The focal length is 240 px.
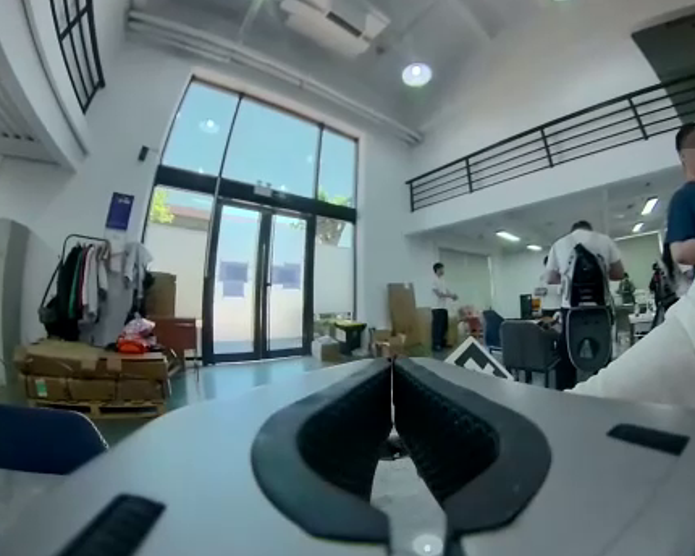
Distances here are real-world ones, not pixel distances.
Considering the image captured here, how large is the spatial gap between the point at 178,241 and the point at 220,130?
2032mm

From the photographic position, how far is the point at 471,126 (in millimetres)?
4097

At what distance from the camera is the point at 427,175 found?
506.3 cm

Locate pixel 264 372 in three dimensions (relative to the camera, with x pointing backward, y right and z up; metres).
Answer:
(-3.443, -1.190, -1.358)

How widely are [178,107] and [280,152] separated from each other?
1.978 m

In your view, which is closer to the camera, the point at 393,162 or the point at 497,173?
the point at 497,173

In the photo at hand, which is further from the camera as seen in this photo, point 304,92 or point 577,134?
point 304,92

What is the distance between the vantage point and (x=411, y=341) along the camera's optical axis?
197.01 inches

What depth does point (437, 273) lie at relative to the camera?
579.5 cm

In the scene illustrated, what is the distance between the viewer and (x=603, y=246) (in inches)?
52.19

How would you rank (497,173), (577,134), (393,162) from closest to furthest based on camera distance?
(577,134), (497,173), (393,162)

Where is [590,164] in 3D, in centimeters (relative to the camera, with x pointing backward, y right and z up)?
(-238.6, 373.1, 163.0)

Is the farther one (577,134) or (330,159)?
(330,159)

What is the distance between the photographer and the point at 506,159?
3585mm

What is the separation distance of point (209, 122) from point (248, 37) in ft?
5.843

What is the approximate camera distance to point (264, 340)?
4.083 metres

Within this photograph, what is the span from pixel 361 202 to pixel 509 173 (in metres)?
3.000

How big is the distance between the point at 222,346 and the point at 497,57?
776.3cm

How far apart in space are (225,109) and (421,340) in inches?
235.78

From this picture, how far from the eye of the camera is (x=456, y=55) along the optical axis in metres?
3.783

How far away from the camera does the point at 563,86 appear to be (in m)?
2.457

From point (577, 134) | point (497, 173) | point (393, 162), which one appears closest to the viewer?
point (577, 134)

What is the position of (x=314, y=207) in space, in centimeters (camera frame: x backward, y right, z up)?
(-455.9, -65.5, 133.3)
